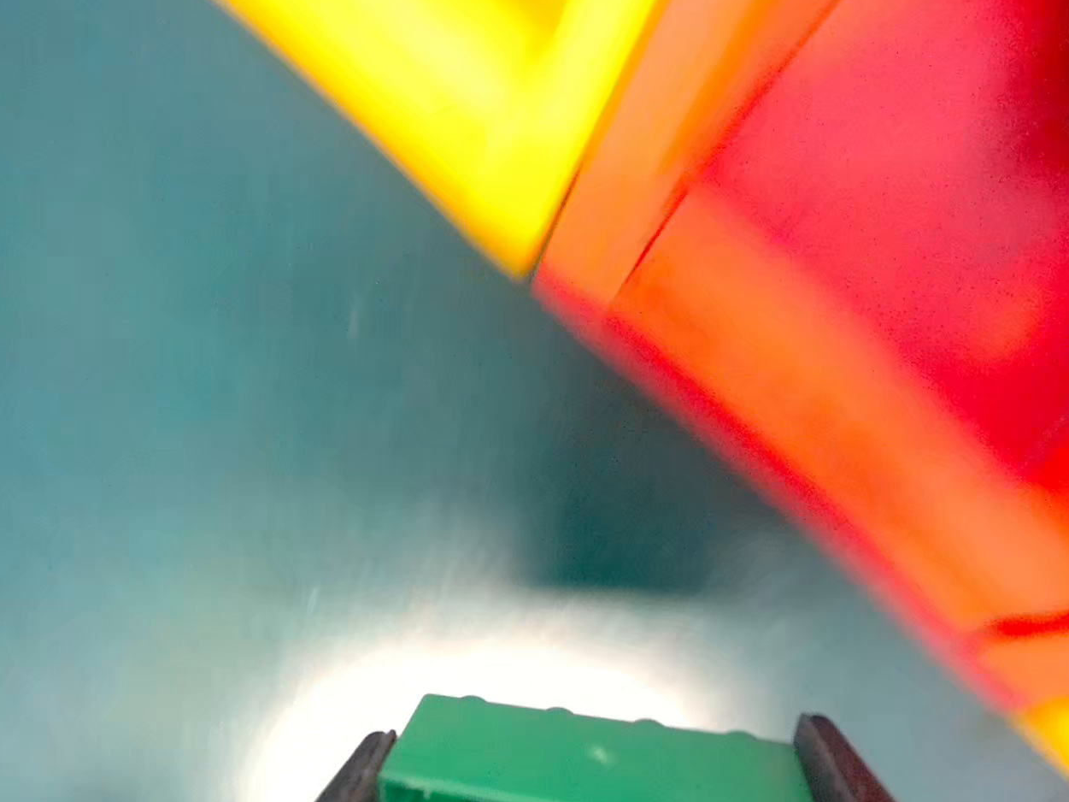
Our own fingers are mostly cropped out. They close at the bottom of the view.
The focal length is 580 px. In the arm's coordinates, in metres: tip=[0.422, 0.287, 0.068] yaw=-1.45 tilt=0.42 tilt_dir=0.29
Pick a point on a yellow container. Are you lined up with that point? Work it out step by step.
Yellow container: at (466, 53)
Spot straight below the gripper: (573, 640)
Gap right in the image ≈ -0.015 m
Gap up in the image ≈ 0.110 m
Image right, in the arm's axes = (cos(yaw), sin(yaw)) = (cos(-1.45), sin(-1.45)) = (0.121, -0.993)
Image up, in the arm's axes = (-sin(yaw), cos(yaw)) = (0.993, 0.121)
Move = gap right × image right + gap up × image up = -0.015 × (0.121, -0.993) + 0.110 × (0.993, 0.121) = (0.107, 0.028) m
New position = tip + move = (0.422, 0.287) + (0.107, 0.028) = (0.529, 0.315) m
Distance to move = √(0.107² + 0.028²) = 0.111 m
Lined up (within 0.02 m)? 0.111 ≥ 0.02, so no
